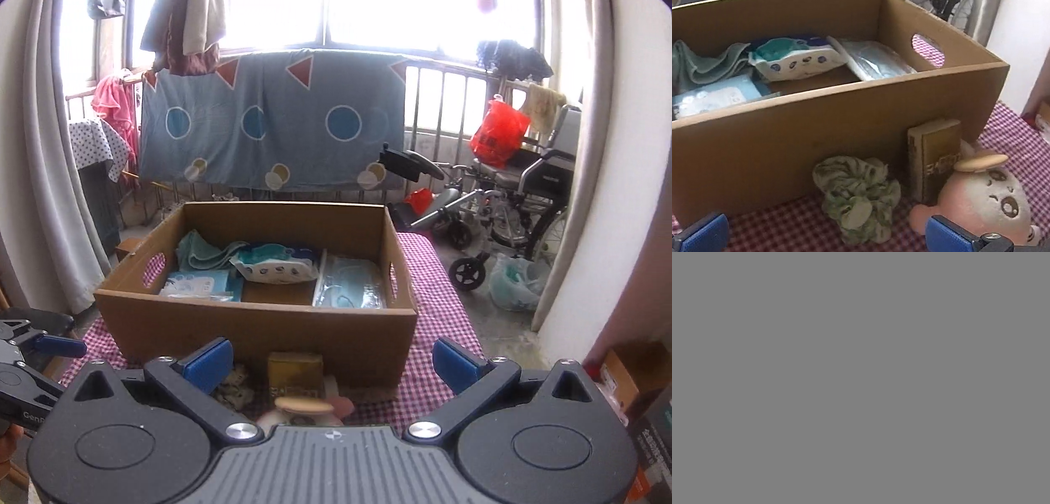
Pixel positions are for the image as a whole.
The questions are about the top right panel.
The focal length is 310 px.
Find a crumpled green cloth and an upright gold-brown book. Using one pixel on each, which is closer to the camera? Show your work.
Crumpled green cloth: pixel (857, 194), depth ≈ 23.8 cm
Upright gold-brown book: pixel (935, 157), depth ≈ 27.1 cm
Comparison: 23.8 < 27.1
Answer: crumpled green cloth
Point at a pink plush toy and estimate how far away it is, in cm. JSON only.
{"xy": [987, 198], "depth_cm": 21.6}
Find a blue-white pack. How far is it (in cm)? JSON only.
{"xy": [715, 97], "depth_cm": 35.0}
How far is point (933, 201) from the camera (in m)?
0.286
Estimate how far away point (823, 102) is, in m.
0.220
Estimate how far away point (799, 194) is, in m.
0.282
